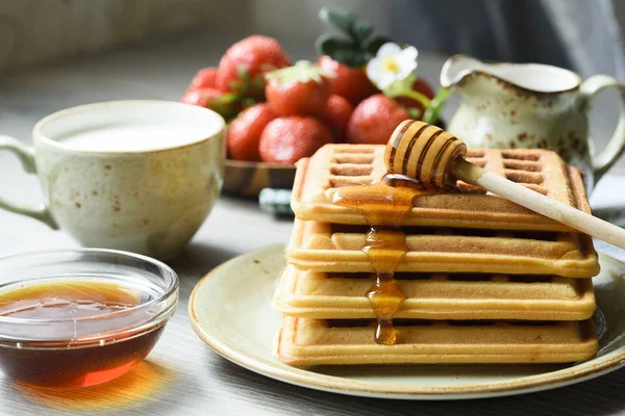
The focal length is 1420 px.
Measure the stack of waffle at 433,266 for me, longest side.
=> Probably 0.111 meters.
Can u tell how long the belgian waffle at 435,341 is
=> Best guess, 0.114 meters.
